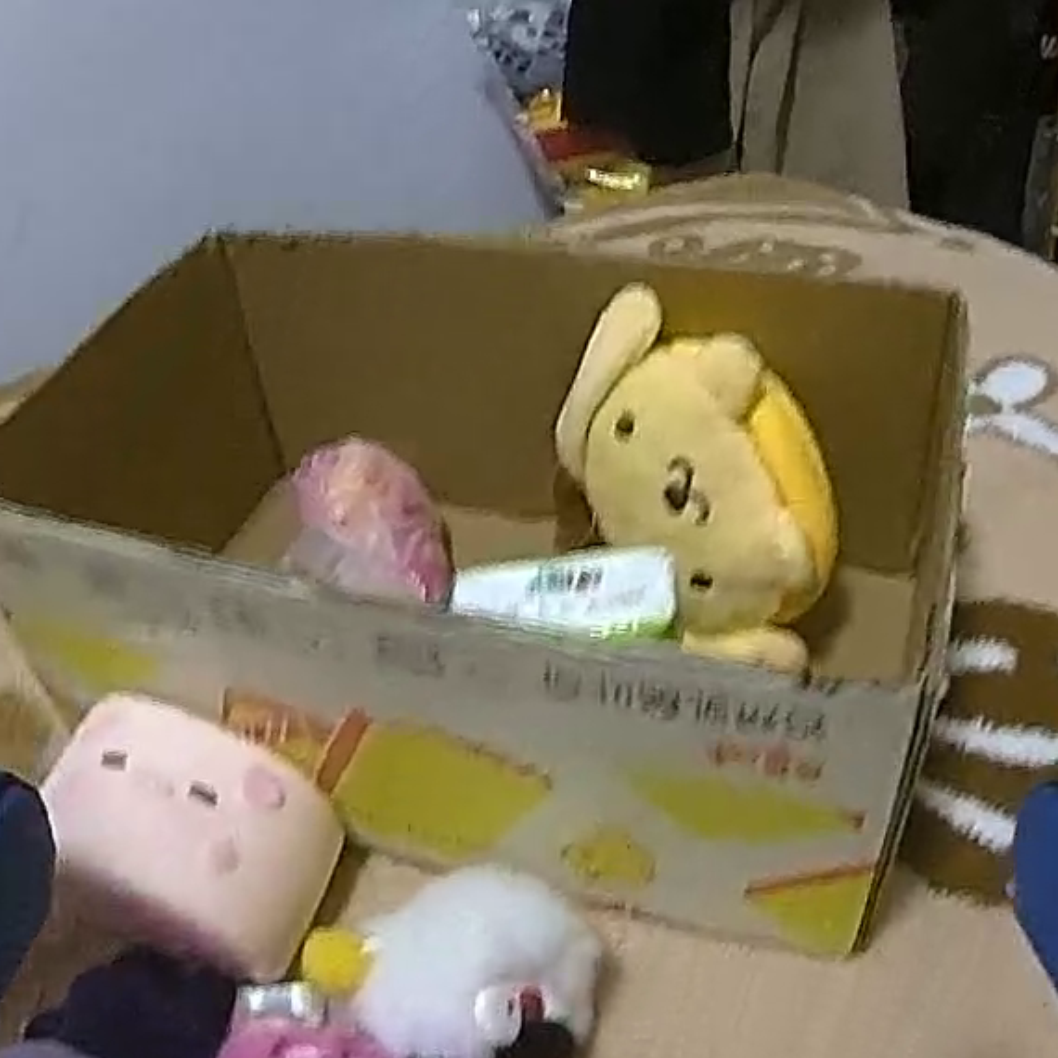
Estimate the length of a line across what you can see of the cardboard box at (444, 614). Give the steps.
Physical span ≈ 18.1 cm
Endpoints: (416, 860), (489, 242)
Apparent span = sqrt((489 - 416)^2 + (860 - 242)^2) = 622 px
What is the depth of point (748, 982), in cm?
26.5
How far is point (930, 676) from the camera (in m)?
0.200
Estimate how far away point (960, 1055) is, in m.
0.239
